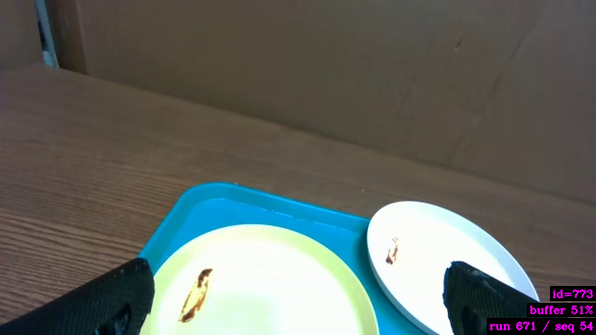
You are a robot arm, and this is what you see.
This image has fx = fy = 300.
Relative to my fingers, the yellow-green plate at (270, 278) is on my left.
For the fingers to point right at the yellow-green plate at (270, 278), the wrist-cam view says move down.
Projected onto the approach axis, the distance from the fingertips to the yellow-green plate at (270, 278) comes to 0.140 meters.
